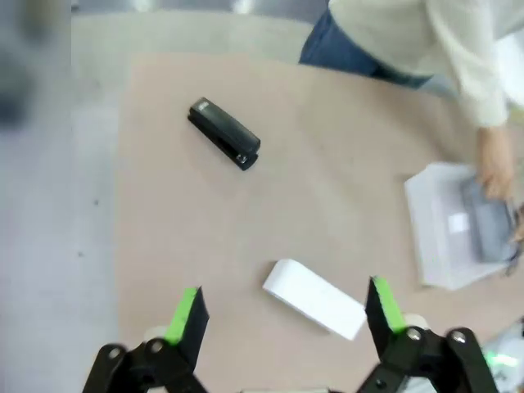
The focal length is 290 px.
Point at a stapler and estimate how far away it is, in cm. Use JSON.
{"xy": [225, 133], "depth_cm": 38.8}
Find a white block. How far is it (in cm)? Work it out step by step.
Pixel: (315, 299)
Opposite edges: (305, 316), (327, 281)
Size in the image = sqrt((327 - 305)**2 + (316 - 281)**2) = 41 px
Actual size ~ 5.0 cm
Depth = focal length * actual size / size in the image = 290 * 5.0 / 41 = 35.4 cm
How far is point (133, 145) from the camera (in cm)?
39.5
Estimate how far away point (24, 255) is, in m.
0.949
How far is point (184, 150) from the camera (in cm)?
41.5
